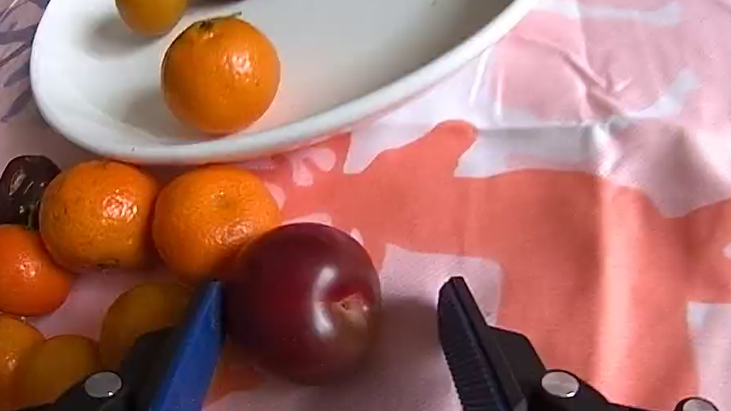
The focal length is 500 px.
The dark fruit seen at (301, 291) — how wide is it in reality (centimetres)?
3.7
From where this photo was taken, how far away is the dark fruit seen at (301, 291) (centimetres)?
10.6
